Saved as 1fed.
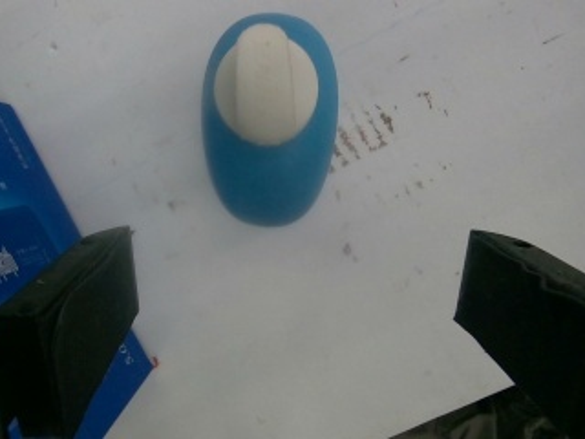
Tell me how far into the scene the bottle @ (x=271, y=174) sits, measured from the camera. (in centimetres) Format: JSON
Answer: {"answer_cm": 14.2}
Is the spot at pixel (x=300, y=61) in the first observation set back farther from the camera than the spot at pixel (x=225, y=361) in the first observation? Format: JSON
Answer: {"answer": false}
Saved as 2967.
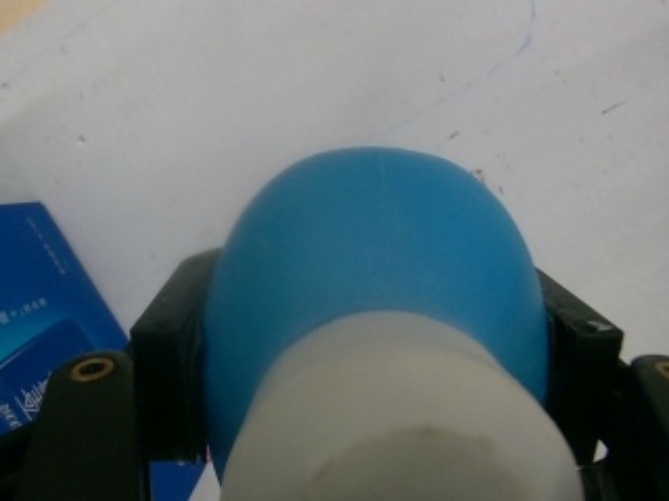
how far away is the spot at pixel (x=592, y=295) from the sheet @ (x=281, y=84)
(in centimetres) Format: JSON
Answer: {"answer_cm": 27.3}
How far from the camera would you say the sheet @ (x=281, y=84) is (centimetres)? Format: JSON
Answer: {"answer_cm": 32.0}
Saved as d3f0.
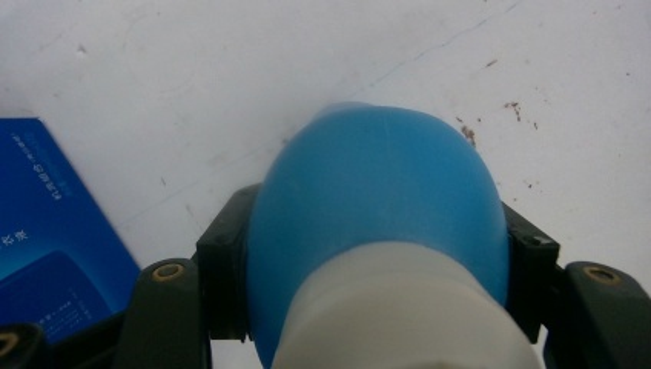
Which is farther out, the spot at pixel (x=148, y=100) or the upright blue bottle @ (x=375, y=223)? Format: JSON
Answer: {"answer": "spot at pixel (x=148, y=100)"}
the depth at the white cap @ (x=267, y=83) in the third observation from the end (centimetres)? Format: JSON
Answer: {"answer_cm": 11.9}
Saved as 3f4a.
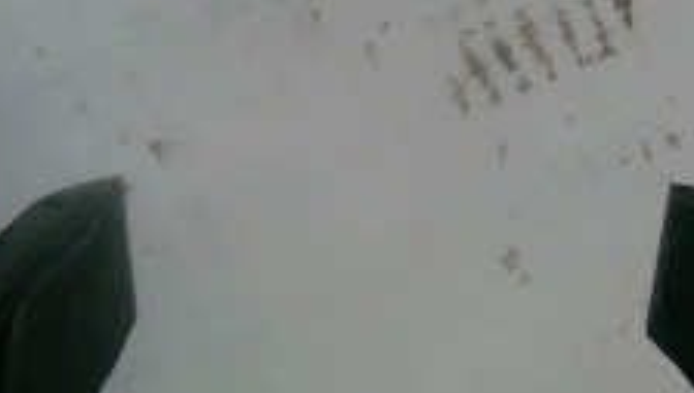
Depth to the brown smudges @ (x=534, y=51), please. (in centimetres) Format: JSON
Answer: {"answer_cm": 24.7}
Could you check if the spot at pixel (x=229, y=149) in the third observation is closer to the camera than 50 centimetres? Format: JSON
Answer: {"answer": true}
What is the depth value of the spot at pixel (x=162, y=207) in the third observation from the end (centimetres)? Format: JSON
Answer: {"answer_cm": 33.4}
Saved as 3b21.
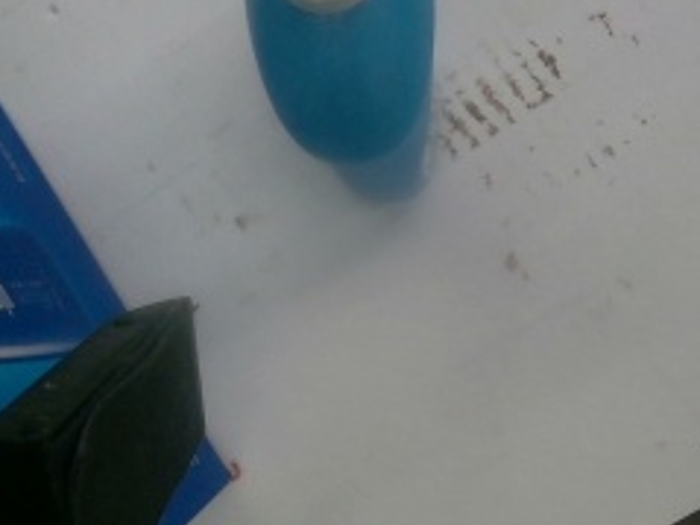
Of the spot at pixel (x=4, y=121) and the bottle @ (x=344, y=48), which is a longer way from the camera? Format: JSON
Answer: {"answer": "spot at pixel (x=4, y=121)"}
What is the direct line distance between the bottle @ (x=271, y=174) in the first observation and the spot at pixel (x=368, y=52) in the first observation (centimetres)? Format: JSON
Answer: {"answer_cm": 20.7}
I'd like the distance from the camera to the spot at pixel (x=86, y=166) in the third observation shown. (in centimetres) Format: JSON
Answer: {"answer_cm": 24.0}
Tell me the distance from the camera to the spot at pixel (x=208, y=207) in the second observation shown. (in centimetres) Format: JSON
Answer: {"answer_cm": 33.4}
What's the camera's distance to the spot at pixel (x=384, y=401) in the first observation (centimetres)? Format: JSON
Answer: {"answer_cm": 33.8}
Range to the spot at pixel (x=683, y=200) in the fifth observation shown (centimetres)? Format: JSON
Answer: {"answer_cm": 31.5}
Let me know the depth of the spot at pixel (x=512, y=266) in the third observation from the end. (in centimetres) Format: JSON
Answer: {"answer_cm": 8.0}
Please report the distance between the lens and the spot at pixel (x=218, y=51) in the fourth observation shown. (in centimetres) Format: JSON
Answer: {"answer_cm": 24.8}
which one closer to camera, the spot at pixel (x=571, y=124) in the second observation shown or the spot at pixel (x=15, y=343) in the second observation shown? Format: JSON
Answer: {"answer": "spot at pixel (x=15, y=343) in the second observation shown"}
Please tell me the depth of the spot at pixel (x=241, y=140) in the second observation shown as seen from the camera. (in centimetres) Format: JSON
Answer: {"answer_cm": 32.6}
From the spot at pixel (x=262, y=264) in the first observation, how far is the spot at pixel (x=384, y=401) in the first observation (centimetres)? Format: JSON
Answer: {"answer_cm": 15.5}
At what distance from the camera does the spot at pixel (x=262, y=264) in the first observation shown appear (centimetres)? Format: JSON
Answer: {"answer_cm": 32.0}
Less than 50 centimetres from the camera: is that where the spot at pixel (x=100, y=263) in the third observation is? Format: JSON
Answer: {"answer": true}
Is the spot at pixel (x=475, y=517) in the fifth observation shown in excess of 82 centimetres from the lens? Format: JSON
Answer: {"answer": false}
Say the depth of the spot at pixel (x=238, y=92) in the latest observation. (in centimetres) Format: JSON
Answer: {"answer_cm": 34.6}
